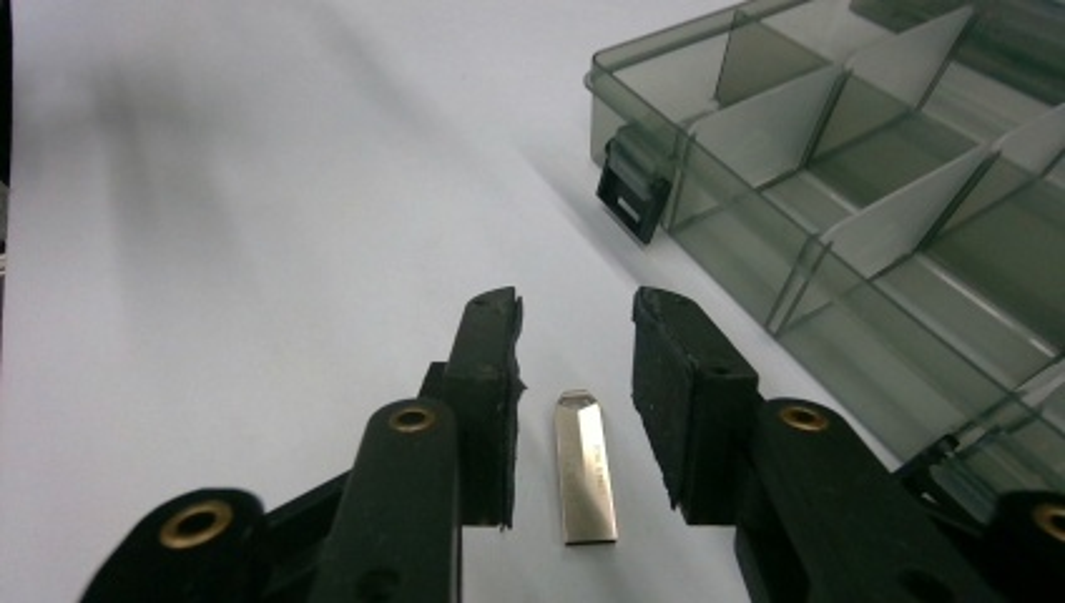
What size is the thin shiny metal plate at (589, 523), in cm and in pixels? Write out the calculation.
True size ≈ 3.8 cm
Edges: (578, 390), (590, 540)
Size in pixels = √((590 − 578)² + (540 − 390)²) = 150 px
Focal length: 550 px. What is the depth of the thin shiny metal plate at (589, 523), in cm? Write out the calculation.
Distance = focal length × true size ÷ size in pixels = 550 × 3.8 ÷ 150 = 13.9 cm
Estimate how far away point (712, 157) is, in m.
0.145
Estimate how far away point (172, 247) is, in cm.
19.0
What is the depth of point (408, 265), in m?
0.181
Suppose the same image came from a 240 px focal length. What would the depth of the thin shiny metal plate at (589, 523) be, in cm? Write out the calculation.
Distance = focal length × true size ÷ size in pixels = 240 × 3.8 ÷ 150 = 6.1 cm
